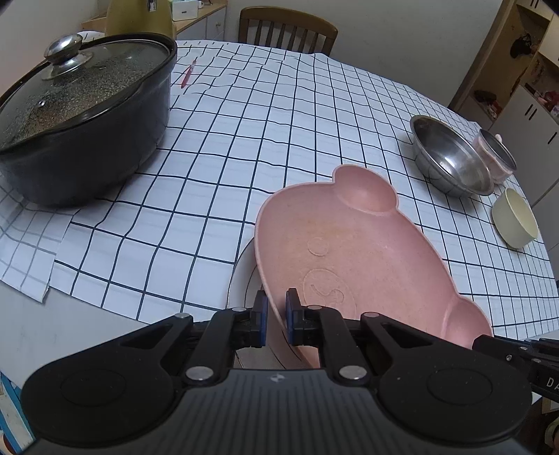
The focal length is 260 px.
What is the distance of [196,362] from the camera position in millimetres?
62

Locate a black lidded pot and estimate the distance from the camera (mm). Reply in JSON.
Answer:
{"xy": [80, 104], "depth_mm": 154}

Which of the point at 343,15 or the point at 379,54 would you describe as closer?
the point at 343,15

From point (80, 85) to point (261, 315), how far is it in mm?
260

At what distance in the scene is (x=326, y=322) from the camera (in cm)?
8.7

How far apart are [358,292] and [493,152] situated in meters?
0.463

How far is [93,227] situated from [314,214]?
0.714ft

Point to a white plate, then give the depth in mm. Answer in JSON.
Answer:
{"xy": [241, 280], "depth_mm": 196}

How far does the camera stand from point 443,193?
1.178 ft

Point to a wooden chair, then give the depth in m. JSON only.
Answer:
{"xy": [289, 18], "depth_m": 0.857}

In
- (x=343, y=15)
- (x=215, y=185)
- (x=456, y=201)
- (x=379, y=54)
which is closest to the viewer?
(x=215, y=185)

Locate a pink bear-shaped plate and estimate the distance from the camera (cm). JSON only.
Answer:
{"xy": [349, 252], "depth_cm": 19.6}

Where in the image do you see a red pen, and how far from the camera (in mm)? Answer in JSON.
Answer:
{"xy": [186, 80], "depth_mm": 401}

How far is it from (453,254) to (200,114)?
411 millimetres

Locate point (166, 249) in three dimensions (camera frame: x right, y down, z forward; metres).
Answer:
(-0.103, 0.015, 0.232)

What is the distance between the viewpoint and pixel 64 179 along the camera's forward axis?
179mm

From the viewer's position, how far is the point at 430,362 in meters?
0.055

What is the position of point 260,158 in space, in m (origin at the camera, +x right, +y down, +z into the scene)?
(-0.020, -0.094, 0.319)

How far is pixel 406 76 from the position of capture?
1.054 m

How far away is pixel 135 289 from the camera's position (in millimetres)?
205

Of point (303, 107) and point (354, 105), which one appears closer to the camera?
point (303, 107)

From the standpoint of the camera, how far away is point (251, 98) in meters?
0.394
